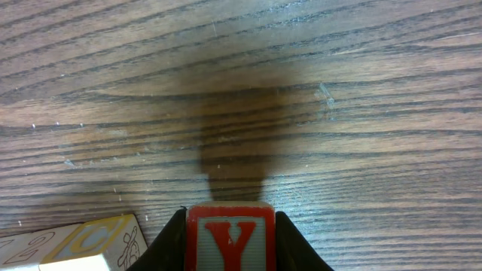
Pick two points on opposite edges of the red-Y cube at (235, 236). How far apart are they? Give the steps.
Physical size ≈ 2.9 cm
Edge pixels: (187, 236), (274, 236)
Size in pixels = 274 − 187 = 87 px
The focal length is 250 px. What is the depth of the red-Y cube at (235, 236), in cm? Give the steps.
Depth = focal length × physical size ÷ size in pixels = 250 × 2.9 ÷ 87 = 8.3 cm
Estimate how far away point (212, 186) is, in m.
0.120
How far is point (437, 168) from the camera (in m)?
0.112
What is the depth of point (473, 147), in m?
0.108
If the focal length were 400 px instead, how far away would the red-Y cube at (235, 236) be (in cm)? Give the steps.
Depth = focal length × physical size ÷ size in pixels = 400 × 2.9 ÷ 87 = 13.3 cm
